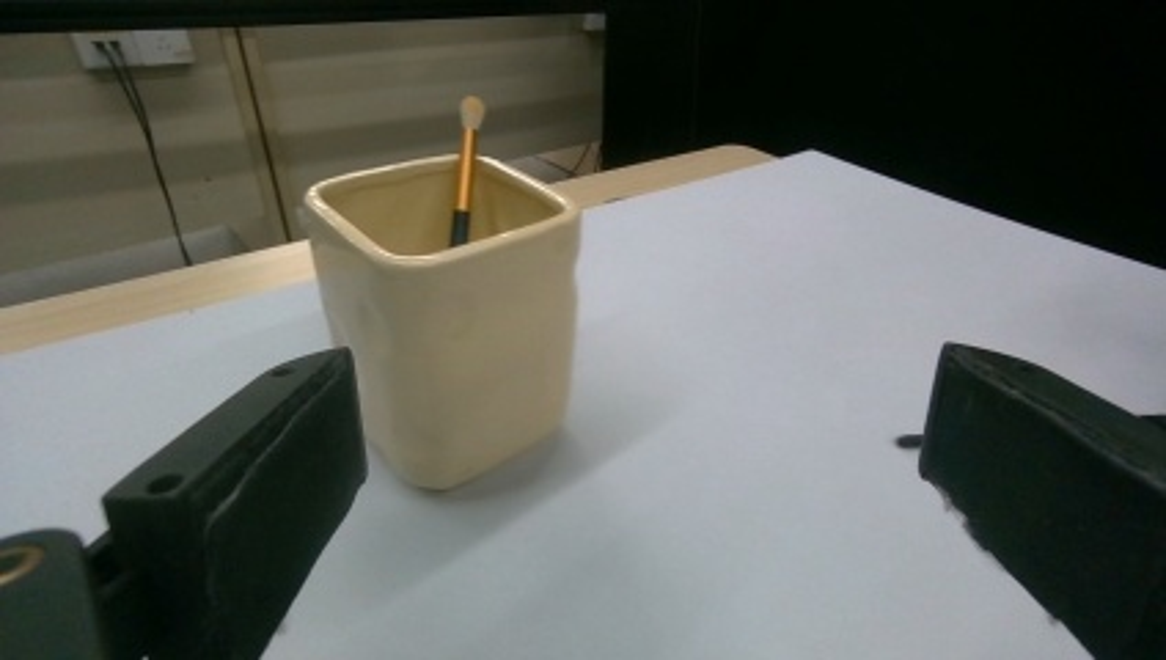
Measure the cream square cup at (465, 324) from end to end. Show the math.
Actual span ~ 13.0 cm
Edge pixels: (428, 161), (498, 463)
Apparent span = sqrt((498 - 428)**2 + (463 - 161)**2) = 310 px
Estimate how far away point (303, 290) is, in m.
0.36
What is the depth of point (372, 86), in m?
1.38
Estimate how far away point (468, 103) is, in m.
0.25
